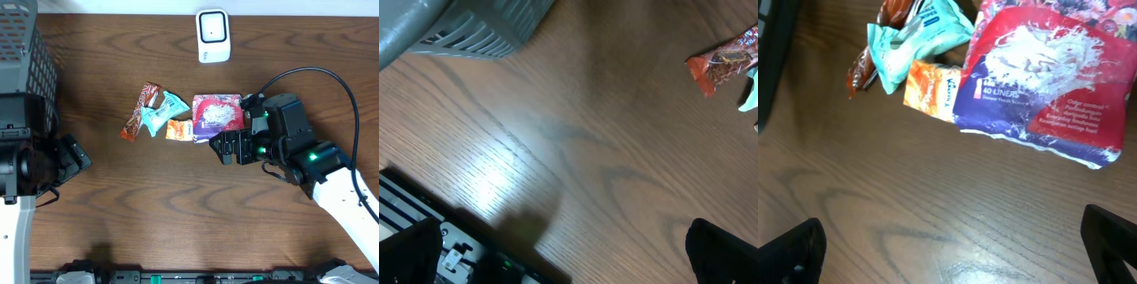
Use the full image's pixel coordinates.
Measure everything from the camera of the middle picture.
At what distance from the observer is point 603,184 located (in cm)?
34.5

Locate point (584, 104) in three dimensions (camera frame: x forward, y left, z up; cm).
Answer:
(32.8, -2.0, 4.8)

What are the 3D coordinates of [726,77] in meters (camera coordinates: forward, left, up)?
(0.299, -0.183, 0.076)

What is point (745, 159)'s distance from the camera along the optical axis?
34.2 centimetres

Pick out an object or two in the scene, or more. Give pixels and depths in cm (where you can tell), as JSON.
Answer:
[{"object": "brown-red candy bar", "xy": [743, 51], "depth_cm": 30.1}, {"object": "grey mesh basket", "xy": [387, 31]}]

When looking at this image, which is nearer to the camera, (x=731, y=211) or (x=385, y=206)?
(x=385, y=206)

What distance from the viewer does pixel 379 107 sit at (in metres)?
0.325

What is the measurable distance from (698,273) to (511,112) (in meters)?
0.280

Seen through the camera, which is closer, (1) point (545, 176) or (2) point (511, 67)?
(2) point (511, 67)

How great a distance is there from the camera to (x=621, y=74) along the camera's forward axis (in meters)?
0.322

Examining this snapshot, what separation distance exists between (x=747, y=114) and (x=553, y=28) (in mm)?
270

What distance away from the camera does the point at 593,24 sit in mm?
312

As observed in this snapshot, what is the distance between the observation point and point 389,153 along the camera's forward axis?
0.336m

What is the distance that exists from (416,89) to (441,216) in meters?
0.166

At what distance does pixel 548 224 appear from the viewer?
35.4 cm

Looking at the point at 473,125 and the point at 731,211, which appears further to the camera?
the point at 731,211

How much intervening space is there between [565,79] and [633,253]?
0.259m

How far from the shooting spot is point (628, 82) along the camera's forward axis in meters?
0.324
